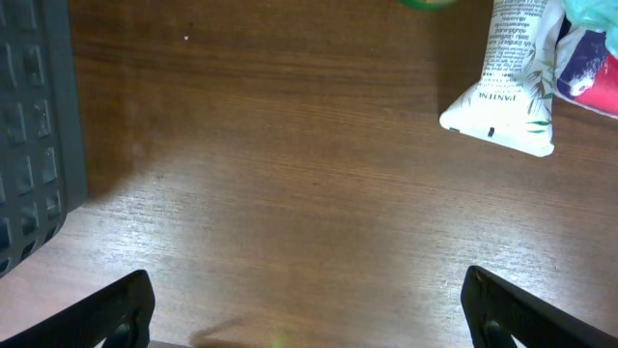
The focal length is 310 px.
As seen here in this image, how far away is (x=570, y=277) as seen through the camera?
0.937 ft

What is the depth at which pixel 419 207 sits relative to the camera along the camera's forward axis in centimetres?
27.8

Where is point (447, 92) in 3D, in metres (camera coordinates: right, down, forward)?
(0.108, -0.065, 0.245)

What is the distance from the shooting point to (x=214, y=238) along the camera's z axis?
30.8 cm

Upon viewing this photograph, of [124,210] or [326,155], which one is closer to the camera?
[326,155]

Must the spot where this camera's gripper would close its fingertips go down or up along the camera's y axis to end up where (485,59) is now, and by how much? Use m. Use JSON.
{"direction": "up", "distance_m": 0.106}

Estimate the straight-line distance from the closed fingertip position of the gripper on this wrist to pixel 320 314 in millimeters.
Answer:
256

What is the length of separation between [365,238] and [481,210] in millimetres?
104

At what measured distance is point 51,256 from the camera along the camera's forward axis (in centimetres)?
33.4

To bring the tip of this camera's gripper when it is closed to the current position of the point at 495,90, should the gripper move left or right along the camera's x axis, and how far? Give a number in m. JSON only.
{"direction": "right", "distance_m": 0.119}

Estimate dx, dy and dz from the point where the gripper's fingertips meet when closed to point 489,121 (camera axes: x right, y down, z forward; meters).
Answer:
(0.124, -0.070, 0.118)

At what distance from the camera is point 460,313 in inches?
12.16

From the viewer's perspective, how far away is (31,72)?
0.701 ft

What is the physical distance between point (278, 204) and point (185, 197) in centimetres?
8.9

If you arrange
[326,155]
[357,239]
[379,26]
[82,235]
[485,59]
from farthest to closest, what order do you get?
1. [82,235]
2. [357,239]
3. [326,155]
4. [379,26]
5. [485,59]

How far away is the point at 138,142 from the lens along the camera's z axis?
28.3cm

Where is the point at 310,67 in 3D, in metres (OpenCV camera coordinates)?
(0.000, -0.085, 0.249)

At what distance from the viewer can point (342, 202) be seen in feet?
0.929

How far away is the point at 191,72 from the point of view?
25.9 centimetres

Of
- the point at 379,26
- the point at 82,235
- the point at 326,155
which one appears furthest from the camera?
the point at 82,235

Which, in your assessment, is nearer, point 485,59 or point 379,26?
point 485,59

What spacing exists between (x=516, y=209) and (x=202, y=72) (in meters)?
0.292

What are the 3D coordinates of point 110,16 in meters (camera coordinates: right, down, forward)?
(-0.161, -0.128, 0.251)

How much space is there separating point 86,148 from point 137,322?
0.264 metres

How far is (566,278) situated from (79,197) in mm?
458

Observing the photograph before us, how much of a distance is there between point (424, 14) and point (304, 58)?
94 millimetres
